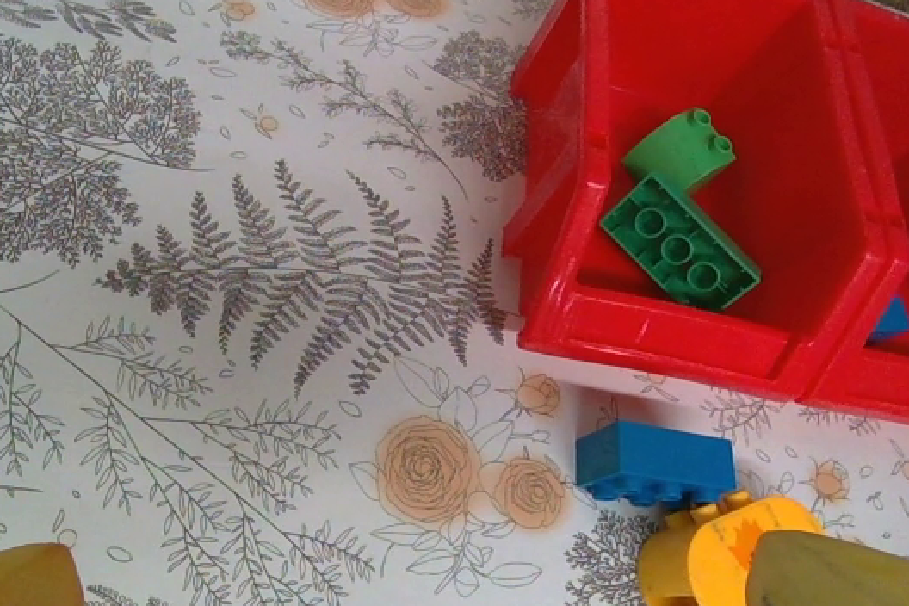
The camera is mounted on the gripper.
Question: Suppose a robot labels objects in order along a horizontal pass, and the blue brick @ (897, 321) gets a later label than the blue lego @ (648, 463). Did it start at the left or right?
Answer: Left.

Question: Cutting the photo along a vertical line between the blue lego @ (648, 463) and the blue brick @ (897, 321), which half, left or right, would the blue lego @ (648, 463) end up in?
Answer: Left.

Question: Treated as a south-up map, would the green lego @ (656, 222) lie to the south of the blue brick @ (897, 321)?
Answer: Yes.

